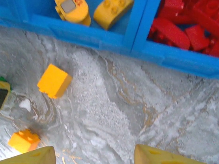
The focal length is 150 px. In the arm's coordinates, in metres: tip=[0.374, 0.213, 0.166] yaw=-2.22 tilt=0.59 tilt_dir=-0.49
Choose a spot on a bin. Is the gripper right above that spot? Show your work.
Bin: at (85, 37)
Spot straight below the gripper: (104, 130)
Gap right in the image: about -0.020 m
Gap up in the image: about 0.125 m
Image right, in the arm's axes = (cos(yaw), sin(yaw)) = (cos(-2.22), sin(-2.22)) = (-0.605, -0.797)
Image up, in the arm's axes = (-sin(yaw), cos(yaw)) = (0.797, -0.605)
Move = gap right * image right + gap up * image up = -0.020 * (-0.605, -0.797) + 0.125 * (0.797, -0.605) = (0.112, -0.060) m
Goal = tip + move = (0.374, 0.213) + (0.112, -0.060) = (0.486, 0.153) m
Length of the move = sqrt(0.112^2 + (-0.060)^2) = 0.127 m
Lined up (within 0.02 m)? 0.127 >= 0.02, so no
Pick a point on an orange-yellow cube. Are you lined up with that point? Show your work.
Orange-yellow cube: at (54, 81)
Spot straight below the gripper: (104, 130)
Gap right in the image: about -0.068 m
Gap up in the image: about 0.073 m
Image right, in the arm's axes = (cos(yaw), sin(yaw)) = (cos(-2.22), sin(-2.22)) = (-0.605, -0.797)
Image up, in the arm's axes = (-sin(yaw), cos(yaw)) = (0.797, -0.605)
Move = gap right * image right + gap up * image up = -0.068 * (-0.605, -0.797) + 0.073 * (0.797, -0.605) = (0.099, 0.010) m
Goal = tip + move = (0.374, 0.213) + (0.099, 0.010) = (0.473, 0.223) m
Length of the move = sqrt(0.099^2 + 0.010^2) = 0.100 m
Lined up (within 0.02 m)? 0.100 >= 0.02, so no
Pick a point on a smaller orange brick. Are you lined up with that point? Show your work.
Smaller orange brick: at (24, 141)
Spot straight below the gripper: (104, 130)
Gap right in the image: about -0.113 m
Gap up in the image: about -0.012 m
Image right, in the arm's axes = (cos(yaw), sin(yaw)) = (cos(-2.22), sin(-2.22)) = (-0.605, -0.797)
Image up, in the arm's axes = (-sin(yaw), cos(yaw)) = (0.797, -0.605)
Move = gap right * image right + gap up * image up = -0.113 * (-0.605, -0.797) + (-0.012) * (0.797, -0.605) = (0.059, 0.097) m
Goal = tip + move = (0.374, 0.213) + (0.059, 0.097) = (0.433, 0.310) m
Length of the move = sqrt(0.059^2 + 0.097^2) = 0.114 m
Lined up (within 0.02 m)? 0.114 >= 0.02, so no
